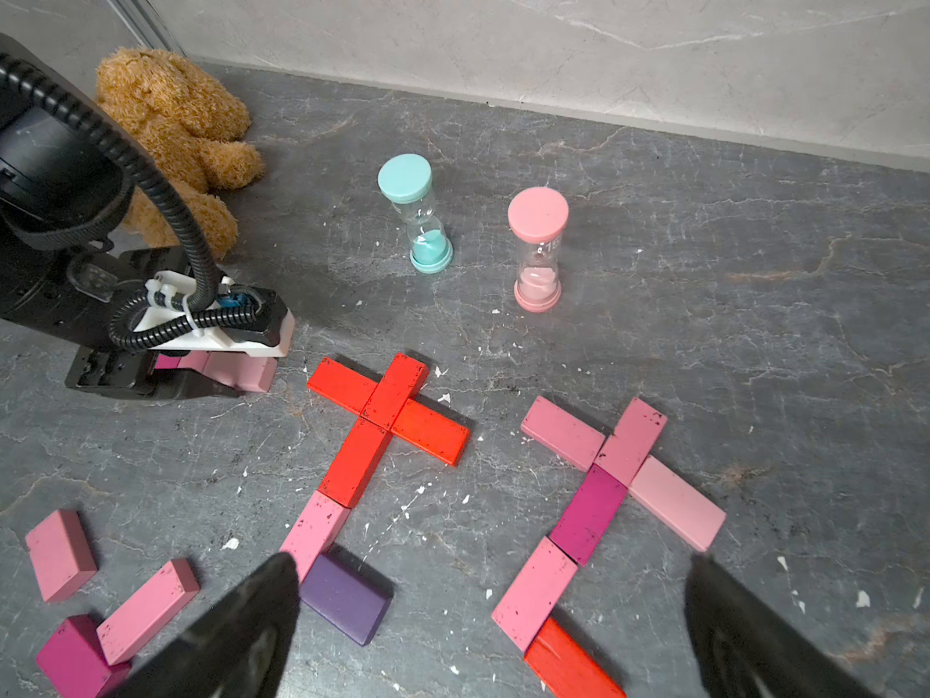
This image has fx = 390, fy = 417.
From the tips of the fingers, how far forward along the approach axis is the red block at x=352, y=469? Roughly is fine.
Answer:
172 mm.
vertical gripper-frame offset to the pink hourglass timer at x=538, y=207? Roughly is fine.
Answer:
Up 47 mm.
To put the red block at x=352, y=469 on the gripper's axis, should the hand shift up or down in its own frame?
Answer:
Down.
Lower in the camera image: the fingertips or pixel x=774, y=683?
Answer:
Pixel x=774, y=683.
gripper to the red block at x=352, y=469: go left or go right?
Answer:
Left.
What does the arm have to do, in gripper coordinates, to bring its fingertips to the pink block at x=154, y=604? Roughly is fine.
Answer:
Left 250 mm, then down 194 mm, then forward 112 mm.
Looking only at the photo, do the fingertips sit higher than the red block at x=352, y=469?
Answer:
No.
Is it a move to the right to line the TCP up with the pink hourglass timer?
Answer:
Yes.
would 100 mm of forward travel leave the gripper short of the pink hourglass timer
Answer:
Yes.
